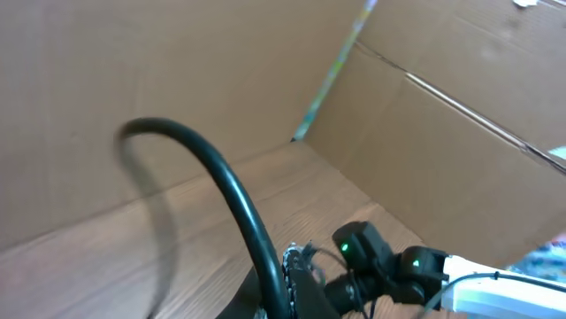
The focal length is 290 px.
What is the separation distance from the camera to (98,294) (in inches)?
20.81

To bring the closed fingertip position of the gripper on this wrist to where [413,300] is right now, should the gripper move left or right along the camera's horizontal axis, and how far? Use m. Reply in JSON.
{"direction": "right", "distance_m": 0.188}

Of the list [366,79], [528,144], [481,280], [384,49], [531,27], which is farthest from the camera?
[366,79]

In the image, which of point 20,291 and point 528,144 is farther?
point 528,144

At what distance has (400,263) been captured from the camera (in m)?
0.442

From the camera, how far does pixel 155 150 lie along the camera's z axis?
65.5cm

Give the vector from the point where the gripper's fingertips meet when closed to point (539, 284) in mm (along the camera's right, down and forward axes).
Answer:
(328, 126, 269)

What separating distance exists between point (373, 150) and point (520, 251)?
53.0 cm

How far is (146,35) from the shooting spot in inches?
18.62

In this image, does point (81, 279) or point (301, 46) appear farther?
point (301, 46)

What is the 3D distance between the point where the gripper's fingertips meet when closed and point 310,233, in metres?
0.779

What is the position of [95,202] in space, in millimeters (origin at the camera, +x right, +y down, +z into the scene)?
(-410, 93, 620)

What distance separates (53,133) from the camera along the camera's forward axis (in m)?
0.465

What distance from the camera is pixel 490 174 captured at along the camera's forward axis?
33.36 inches

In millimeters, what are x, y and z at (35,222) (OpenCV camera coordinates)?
(-475, 120, 544)

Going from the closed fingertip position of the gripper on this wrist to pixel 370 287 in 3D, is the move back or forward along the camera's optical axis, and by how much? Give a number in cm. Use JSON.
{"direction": "forward", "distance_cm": 36.4}

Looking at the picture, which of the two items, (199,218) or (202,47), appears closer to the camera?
(202,47)

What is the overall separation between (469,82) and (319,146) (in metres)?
0.563

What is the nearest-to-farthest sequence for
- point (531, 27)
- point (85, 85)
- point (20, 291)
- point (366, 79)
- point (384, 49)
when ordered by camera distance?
point (85, 85), point (20, 291), point (531, 27), point (384, 49), point (366, 79)

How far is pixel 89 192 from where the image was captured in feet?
1.946

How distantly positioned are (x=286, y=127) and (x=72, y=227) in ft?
2.320

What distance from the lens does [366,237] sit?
45.3cm

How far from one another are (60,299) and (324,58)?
2.951 ft

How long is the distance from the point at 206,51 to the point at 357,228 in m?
0.446

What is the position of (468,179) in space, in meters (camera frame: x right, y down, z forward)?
(0.572, 0.061, 0.887)

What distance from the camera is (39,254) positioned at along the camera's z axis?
0.541 m

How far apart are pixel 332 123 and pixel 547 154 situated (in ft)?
2.106
